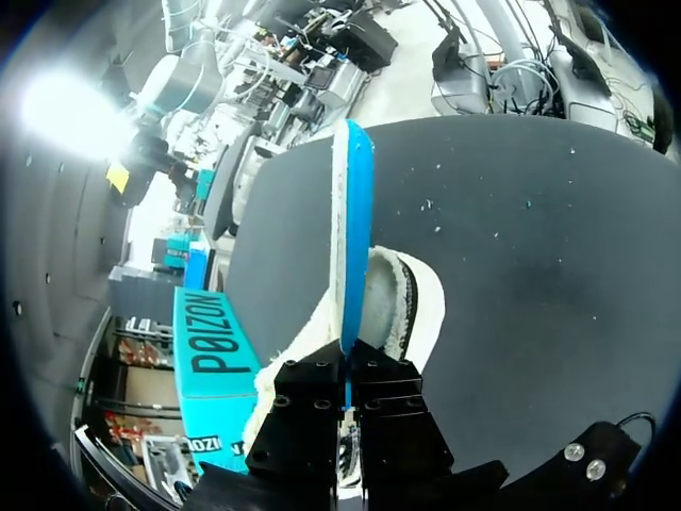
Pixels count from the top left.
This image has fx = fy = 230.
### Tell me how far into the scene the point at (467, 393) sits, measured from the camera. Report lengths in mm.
~126 millimeters

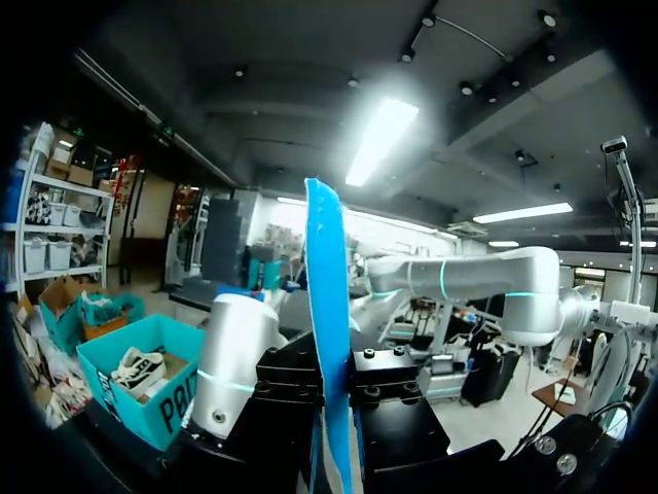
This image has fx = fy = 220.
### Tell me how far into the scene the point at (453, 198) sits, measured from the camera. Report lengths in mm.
~3637 millimeters

